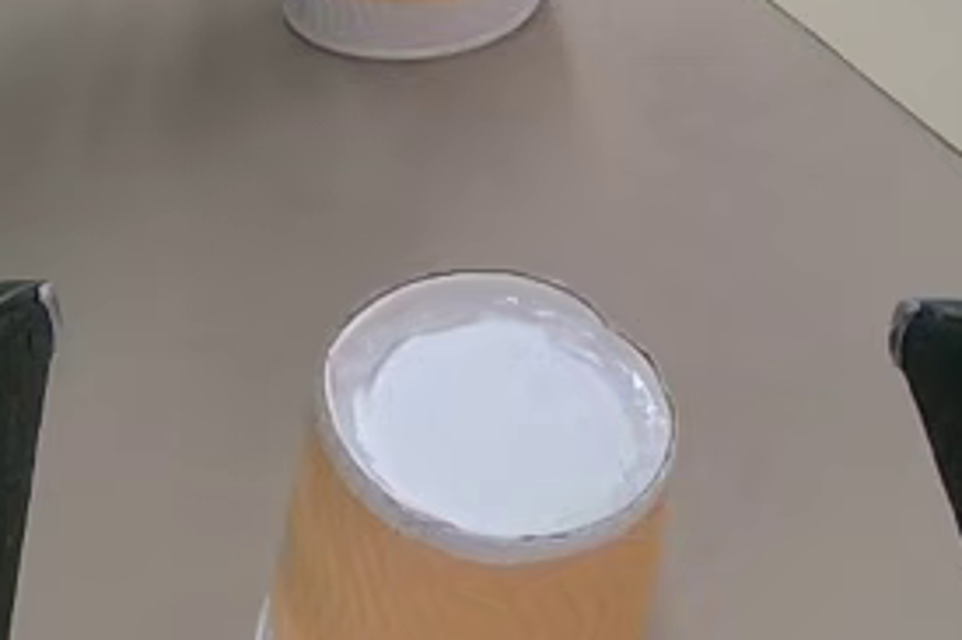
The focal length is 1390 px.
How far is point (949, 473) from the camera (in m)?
0.097
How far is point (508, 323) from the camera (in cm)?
21.9
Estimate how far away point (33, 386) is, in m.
0.096
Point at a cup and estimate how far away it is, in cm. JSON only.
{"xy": [470, 568], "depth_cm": 19.6}
